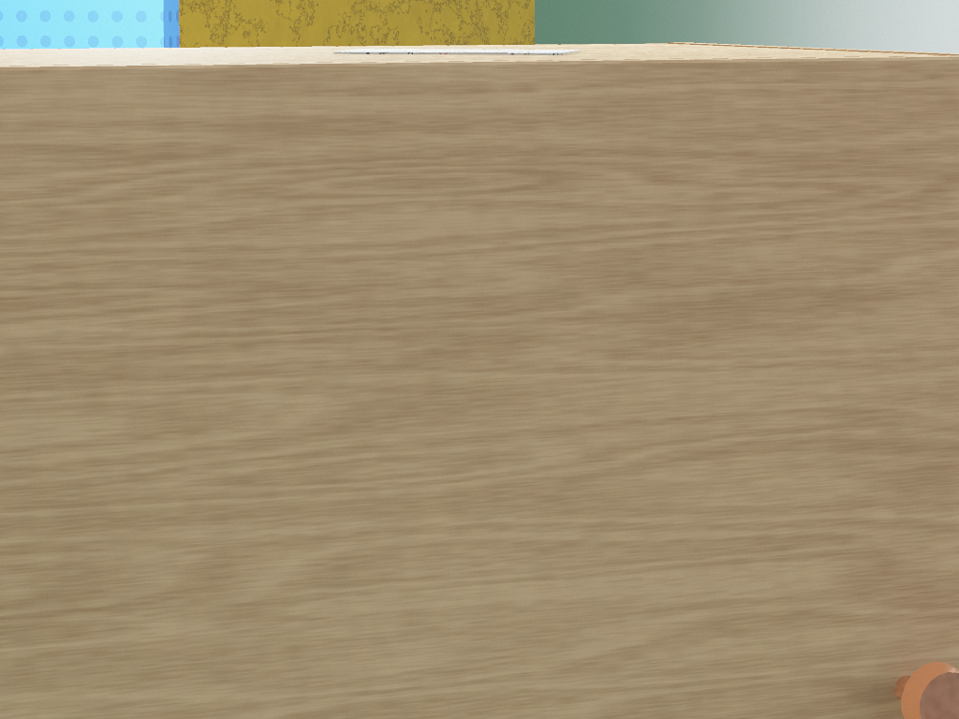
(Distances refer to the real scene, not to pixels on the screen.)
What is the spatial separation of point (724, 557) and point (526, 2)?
5.748 metres

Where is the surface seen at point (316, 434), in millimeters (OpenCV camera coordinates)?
(-54, 25, 1029)

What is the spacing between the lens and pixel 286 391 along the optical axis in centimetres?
102.3

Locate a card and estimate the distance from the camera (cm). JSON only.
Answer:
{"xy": [456, 51], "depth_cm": 114.6}

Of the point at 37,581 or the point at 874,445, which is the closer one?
the point at 37,581

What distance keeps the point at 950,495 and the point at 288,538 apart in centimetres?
25.9

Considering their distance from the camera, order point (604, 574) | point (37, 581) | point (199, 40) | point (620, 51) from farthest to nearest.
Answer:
point (199, 40), point (620, 51), point (604, 574), point (37, 581)

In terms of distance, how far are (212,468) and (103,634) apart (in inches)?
2.54

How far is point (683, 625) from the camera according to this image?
1.095 m

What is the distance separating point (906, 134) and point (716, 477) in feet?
0.465

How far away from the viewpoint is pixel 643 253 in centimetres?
107.2

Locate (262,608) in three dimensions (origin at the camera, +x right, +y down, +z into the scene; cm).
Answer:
(-7.2, 8.3, 102.8)

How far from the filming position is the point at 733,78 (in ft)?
3.539

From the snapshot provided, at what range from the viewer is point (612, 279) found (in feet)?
3.504

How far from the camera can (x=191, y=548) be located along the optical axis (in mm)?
1015

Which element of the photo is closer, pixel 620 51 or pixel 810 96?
pixel 810 96

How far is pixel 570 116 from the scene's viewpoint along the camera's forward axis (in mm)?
1054

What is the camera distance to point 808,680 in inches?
44.05
